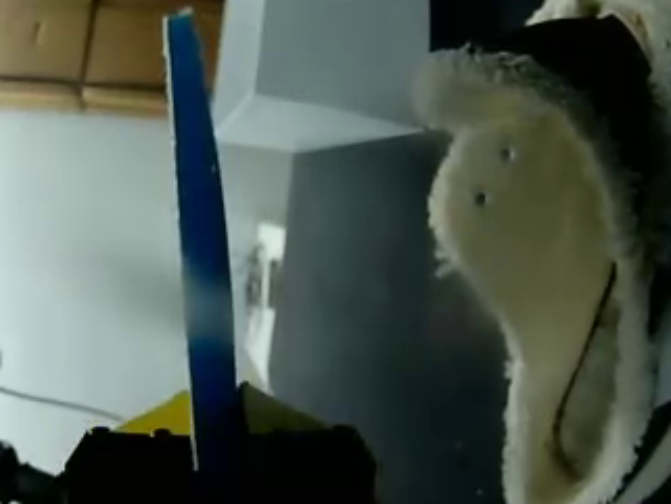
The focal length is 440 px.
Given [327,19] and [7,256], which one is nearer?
[327,19]

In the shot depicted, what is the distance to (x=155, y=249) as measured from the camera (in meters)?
1.426

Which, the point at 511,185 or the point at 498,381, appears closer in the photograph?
the point at 511,185

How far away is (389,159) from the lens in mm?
400

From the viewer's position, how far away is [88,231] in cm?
132.6

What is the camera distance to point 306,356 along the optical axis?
0.565 m

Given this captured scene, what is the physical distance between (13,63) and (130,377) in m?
1.194

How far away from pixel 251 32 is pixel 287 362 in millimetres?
485

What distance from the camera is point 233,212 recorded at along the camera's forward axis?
1513 millimetres

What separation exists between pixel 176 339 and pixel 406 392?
4.402 ft

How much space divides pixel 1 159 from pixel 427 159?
1.479 meters

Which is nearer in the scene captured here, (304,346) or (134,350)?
(304,346)

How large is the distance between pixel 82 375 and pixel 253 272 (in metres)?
0.733

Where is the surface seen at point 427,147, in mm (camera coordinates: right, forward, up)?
(75, 340, 80)

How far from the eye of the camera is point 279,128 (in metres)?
0.445

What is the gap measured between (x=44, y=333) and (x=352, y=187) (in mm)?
1360

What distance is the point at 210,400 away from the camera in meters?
0.085

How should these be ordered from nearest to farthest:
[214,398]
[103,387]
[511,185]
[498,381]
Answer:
[214,398] → [511,185] → [498,381] → [103,387]

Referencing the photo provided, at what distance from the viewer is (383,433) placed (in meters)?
0.355

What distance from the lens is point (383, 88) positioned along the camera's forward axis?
0.329 metres

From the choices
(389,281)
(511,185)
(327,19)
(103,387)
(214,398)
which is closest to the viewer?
(214,398)

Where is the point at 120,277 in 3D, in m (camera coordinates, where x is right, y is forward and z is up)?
(-0.726, 1.384, -0.091)

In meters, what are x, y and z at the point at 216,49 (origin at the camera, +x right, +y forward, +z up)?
(-0.359, 1.289, 0.656)
